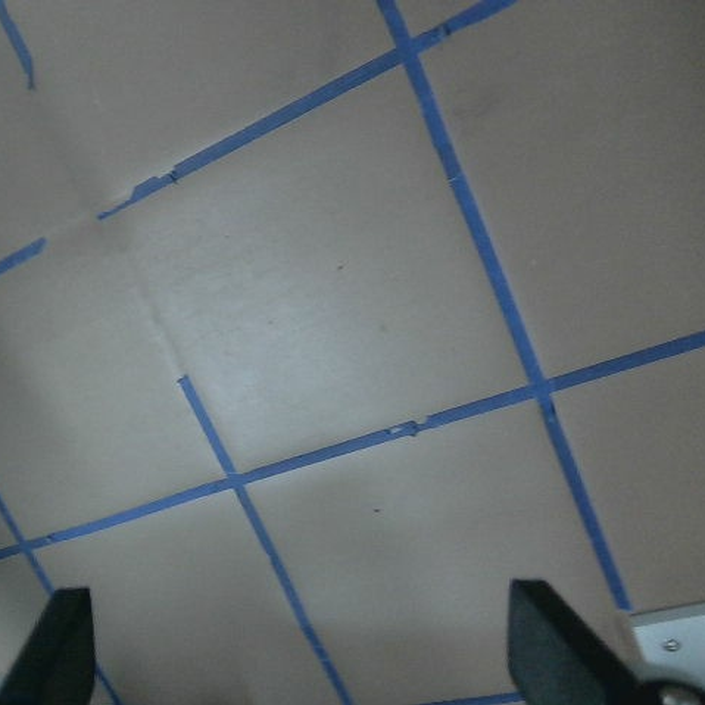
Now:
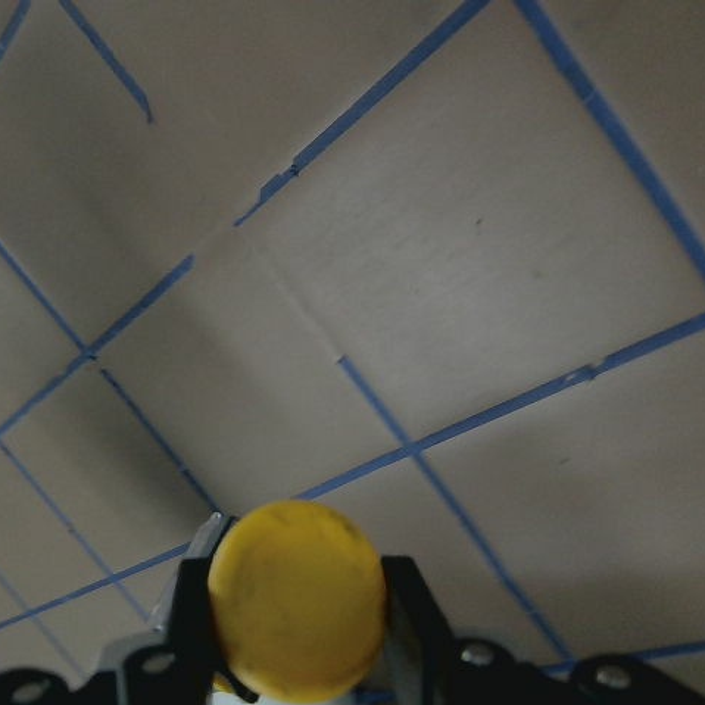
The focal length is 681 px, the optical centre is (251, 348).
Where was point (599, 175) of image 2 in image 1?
[454, 246]
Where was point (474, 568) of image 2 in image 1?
[271, 610]
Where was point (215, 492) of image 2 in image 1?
[15, 504]
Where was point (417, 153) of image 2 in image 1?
[297, 188]
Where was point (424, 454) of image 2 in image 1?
[247, 487]
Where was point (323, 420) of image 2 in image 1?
[149, 439]
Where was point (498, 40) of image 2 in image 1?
[391, 101]
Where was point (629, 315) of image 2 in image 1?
[455, 380]
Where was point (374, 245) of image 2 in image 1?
[238, 268]
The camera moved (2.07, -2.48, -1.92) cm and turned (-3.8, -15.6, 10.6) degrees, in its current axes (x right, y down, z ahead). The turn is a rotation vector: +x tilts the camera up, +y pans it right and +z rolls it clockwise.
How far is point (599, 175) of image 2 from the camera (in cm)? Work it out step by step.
Same point in image 1: (454, 246)
Lens distortion: small
Corrected for the turn = (454, 246) rotated by (3.8, 15.6, -10.6) degrees = (652, 123)
Parallax in x = 652 - 599 = 53 px
Pixels from centre = 652 - 251 = 401 px
Depth = (focal length * move right - pixels from centre * move ahead) / parallax = (681 * 2.07 - 401 * (-1.92)) / 53 = (1409.67 - (-769.92)) / 53 = 2179.59 / 53 = 41.1 cm
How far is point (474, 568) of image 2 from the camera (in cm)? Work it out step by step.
Same point in image 1: (271, 610)
Lens distortion: small
Corrected for the turn = (271, 610) rotated by (3.8, 15.6, -10.6) degrees = (506, 546)
Parallax in x = 506 - 474 = 32 px
Pixels from centre = 506 - 251 = 255 px
Depth = (focal length * move right - pixels from centre * move ahead) / parallax = (681 * 2.07 - 255 * (-1.92)) / 32 = (1409.67 - (-489.6)) / 32 = 1899.27 / 32 = 59.4 cm
